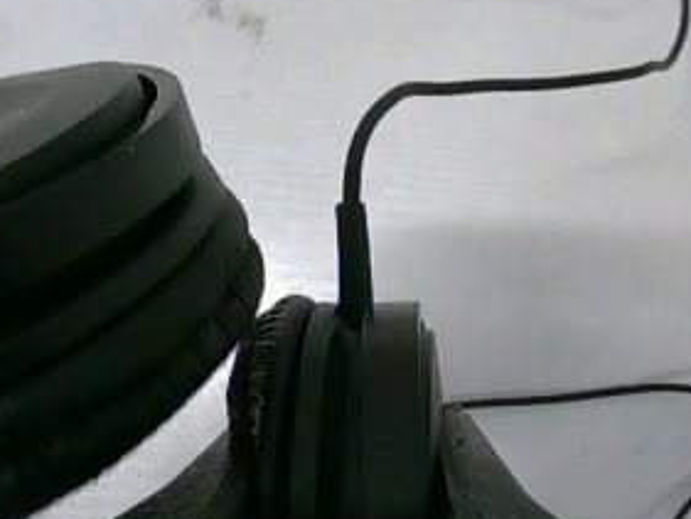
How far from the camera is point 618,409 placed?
0.281 m

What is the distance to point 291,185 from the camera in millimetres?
310

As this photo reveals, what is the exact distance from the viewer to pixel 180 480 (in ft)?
0.364

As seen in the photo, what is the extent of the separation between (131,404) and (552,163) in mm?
209

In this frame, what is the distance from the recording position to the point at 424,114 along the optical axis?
0.303 m

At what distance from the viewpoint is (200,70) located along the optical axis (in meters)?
0.321

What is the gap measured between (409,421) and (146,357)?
1.29 inches

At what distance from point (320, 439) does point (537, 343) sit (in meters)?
0.182

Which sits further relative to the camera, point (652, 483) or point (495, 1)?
point (495, 1)

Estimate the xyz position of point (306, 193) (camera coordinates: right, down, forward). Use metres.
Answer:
(-0.012, -0.021, 0.309)

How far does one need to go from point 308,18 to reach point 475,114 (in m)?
0.063

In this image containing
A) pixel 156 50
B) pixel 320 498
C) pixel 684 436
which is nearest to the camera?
pixel 320 498

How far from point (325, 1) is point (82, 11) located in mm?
84

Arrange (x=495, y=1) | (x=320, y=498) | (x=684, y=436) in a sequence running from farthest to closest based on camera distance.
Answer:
(x=495, y=1) → (x=684, y=436) → (x=320, y=498)

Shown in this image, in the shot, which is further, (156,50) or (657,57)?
(156,50)

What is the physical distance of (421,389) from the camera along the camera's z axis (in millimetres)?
123

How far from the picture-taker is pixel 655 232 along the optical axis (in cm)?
28.4

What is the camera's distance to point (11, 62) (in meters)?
0.337

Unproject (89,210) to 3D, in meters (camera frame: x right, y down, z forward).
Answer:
(-0.027, -0.005, 0.106)

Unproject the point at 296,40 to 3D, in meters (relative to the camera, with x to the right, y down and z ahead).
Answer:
(-0.015, -0.070, 0.315)

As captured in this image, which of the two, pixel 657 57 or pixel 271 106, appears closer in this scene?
pixel 657 57

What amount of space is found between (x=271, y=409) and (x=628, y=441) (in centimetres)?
18.7

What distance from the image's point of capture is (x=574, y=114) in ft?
0.960
